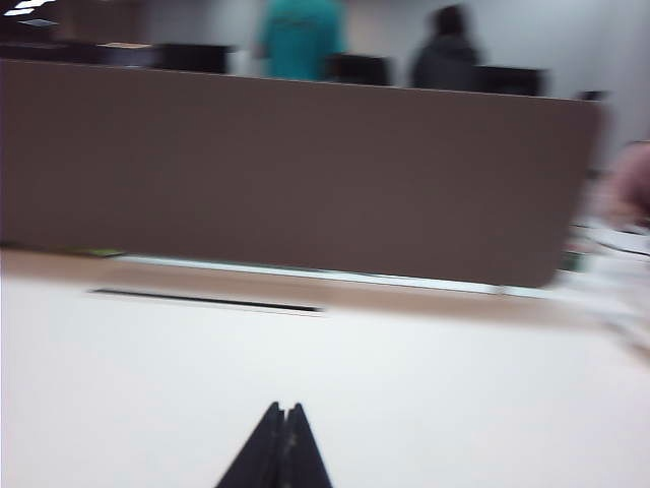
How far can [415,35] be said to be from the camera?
3.43 meters

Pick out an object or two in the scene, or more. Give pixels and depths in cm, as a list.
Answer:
- table [405,386]: 54.5 cm

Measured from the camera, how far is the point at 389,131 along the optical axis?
0.71 m

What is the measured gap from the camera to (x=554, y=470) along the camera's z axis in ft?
1.42

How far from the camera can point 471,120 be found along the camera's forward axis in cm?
69.7

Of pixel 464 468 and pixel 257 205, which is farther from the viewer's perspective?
pixel 257 205

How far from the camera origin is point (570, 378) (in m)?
0.58

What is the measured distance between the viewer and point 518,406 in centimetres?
52.3

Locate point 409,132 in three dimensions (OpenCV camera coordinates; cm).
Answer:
(12.1, -16.9, 71.0)

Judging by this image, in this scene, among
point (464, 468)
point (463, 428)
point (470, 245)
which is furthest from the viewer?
point (470, 245)

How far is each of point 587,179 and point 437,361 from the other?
1.238ft

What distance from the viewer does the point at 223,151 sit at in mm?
748

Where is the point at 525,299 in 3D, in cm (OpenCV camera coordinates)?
(34.0, 9.9, 80.9)

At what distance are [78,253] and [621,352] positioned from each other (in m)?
0.92

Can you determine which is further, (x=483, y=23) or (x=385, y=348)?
(x=483, y=23)

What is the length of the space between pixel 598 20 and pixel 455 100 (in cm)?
330.1

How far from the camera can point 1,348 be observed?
569 millimetres

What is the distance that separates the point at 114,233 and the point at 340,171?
16.60 inches
